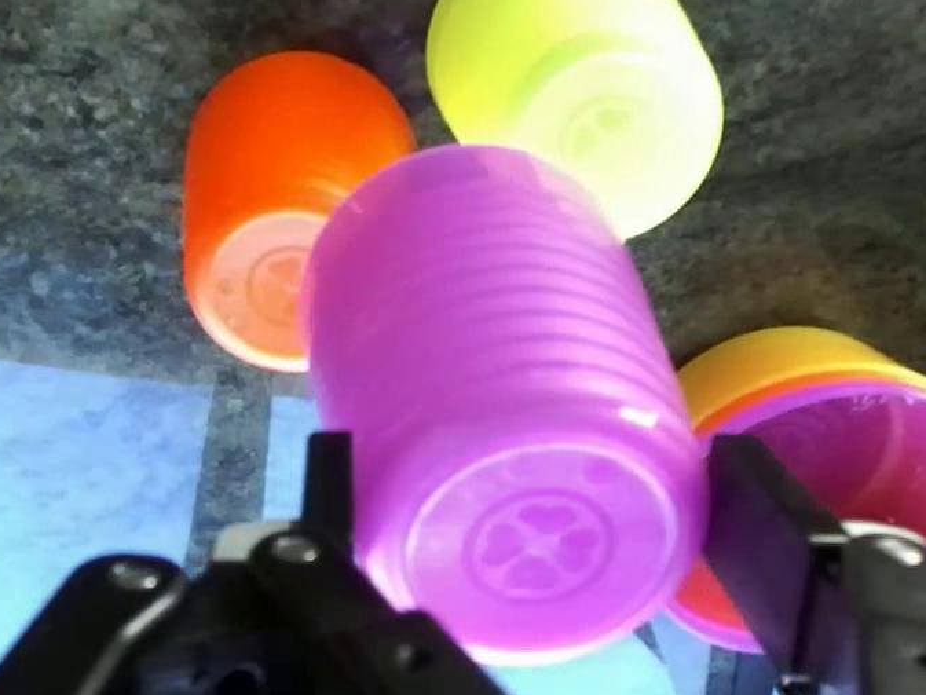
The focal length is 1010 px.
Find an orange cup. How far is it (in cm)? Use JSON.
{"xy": [300, 130], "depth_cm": 27.3}
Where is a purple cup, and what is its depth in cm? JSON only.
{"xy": [490, 364], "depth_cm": 15.2}
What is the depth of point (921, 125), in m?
0.33
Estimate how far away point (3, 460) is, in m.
0.40
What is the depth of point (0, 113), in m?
0.32
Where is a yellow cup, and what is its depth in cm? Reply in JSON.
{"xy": [570, 72], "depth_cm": 23.4}
